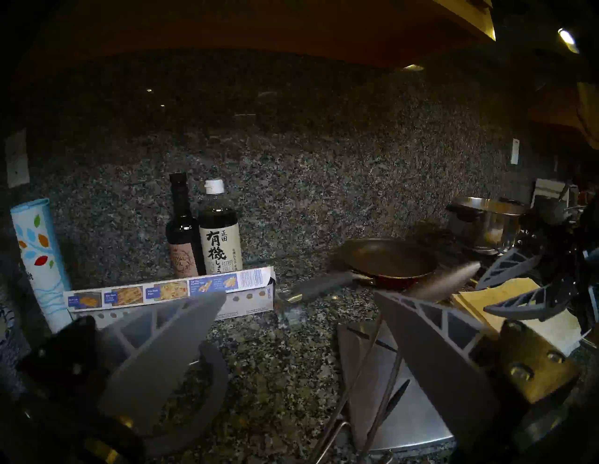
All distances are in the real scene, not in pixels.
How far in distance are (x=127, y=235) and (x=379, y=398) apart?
501mm

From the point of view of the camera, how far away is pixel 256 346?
295mm

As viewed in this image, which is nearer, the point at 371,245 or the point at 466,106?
the point at 371,245

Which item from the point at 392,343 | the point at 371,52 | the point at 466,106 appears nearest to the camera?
the point at 392,343

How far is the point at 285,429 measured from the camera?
0.626 ft

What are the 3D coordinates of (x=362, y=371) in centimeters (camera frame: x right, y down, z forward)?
(7.1, 15.3, 23.9)

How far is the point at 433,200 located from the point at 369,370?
636 mm

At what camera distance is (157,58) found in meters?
0.346

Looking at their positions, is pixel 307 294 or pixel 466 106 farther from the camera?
pixel 466 106

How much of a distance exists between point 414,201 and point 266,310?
0.550m

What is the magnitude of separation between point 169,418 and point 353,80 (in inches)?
26.45

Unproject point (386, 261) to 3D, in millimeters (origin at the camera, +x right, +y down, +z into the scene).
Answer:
(194, 63, 493)

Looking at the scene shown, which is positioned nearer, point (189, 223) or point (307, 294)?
point (307, 294)

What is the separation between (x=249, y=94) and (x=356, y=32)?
0.232m

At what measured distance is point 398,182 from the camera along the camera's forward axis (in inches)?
24.58

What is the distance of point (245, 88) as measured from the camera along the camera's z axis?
0.421 m

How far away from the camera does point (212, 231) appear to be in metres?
0.370

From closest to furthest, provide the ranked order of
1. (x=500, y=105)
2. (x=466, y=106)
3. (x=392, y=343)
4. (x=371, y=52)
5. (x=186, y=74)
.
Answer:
(x=392, y=343), (x=186, y=74), (x=371, y=52), (x=466, y=106), (x=500, y=105)

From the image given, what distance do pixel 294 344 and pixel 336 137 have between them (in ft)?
1.460

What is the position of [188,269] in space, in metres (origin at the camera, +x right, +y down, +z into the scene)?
(-0.202, 0.068, 0.405)

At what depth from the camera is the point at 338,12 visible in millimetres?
292

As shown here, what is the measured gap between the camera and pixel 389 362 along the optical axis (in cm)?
24.6

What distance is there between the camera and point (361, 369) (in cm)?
24.1
